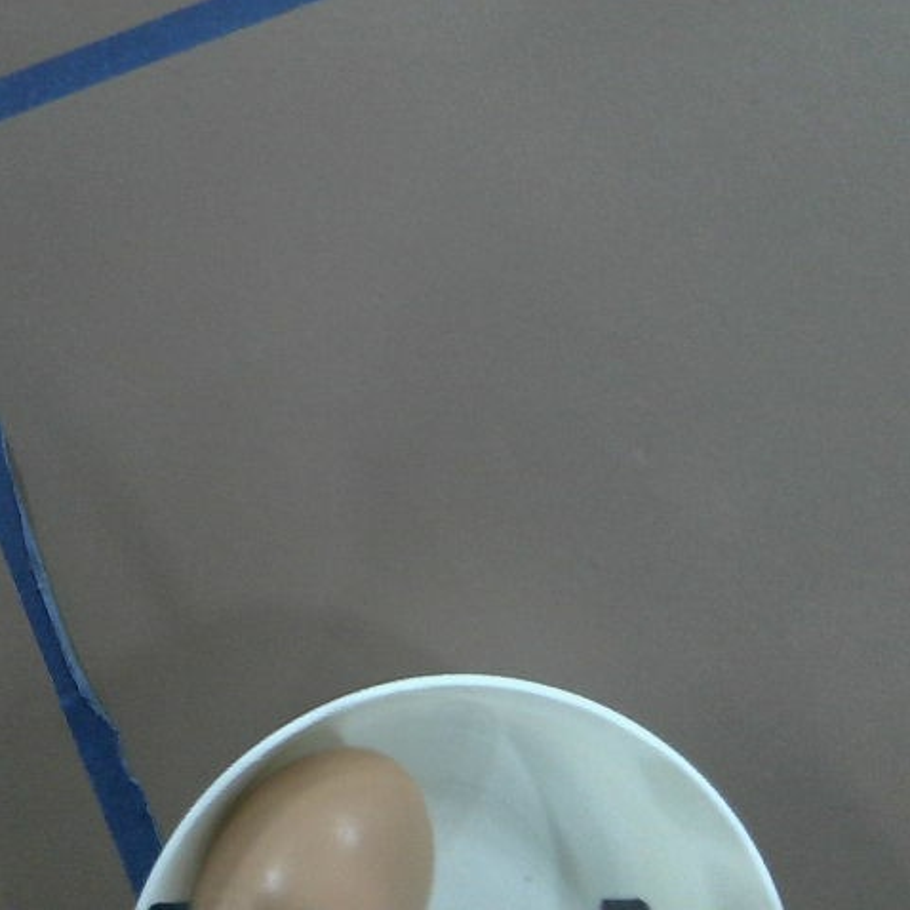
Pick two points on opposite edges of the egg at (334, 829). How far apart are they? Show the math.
Physical span ≈ 4.3 cm
Endpoints: (221, 829), (431, 829)
Span in the image = 431 - 221 = 210 px
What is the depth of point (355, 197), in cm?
21.4
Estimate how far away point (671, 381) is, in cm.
21.3
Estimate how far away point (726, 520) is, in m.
0.211
